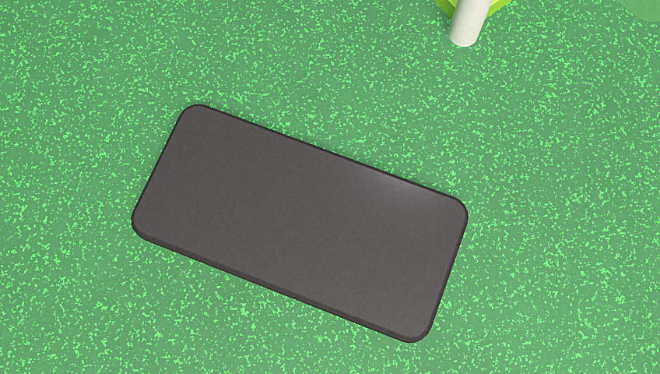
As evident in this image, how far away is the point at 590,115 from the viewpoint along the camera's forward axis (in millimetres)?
354

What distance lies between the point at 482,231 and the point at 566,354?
0.07 metres

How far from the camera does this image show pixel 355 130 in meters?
0.35

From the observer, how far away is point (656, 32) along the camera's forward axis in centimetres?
36.7

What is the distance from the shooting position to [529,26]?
368 mm

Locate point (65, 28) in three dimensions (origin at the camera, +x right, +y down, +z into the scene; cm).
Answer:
(-13.3, -8.0, 36.8)

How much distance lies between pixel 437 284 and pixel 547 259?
0.05 meters

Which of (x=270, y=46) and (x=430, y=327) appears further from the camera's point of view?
(x=270, y=46)

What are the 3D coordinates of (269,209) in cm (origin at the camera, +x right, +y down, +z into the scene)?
(-2.7, 1.0, 33.2)

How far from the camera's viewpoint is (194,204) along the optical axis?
333 mm

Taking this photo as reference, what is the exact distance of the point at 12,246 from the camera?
13.20 inches

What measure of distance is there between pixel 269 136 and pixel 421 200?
76mm

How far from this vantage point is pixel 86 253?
0.33m

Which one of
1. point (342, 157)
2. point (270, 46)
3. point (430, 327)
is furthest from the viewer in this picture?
point (270, 46)

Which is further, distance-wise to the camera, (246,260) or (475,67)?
(475,67)

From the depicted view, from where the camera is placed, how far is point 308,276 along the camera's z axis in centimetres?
32.3

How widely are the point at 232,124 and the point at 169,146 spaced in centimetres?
3.1

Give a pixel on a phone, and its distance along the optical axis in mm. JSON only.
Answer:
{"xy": [303, 222], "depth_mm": 330}
